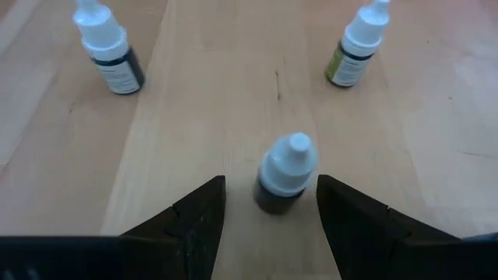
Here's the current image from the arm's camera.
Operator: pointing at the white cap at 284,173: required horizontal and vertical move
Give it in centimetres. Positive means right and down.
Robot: (0.0, -1.9)
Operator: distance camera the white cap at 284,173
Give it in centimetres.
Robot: 7.9
